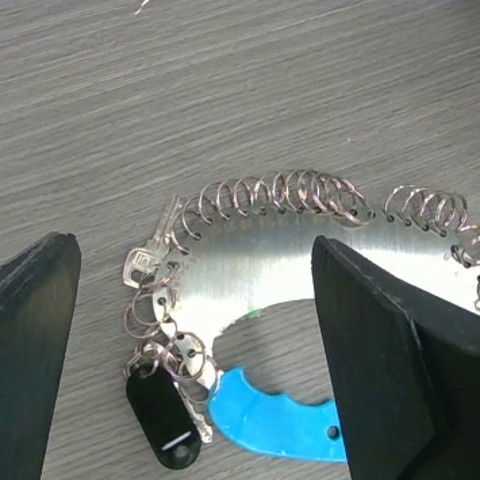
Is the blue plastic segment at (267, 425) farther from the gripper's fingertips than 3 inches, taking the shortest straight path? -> yep
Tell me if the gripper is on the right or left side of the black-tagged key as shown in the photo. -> right
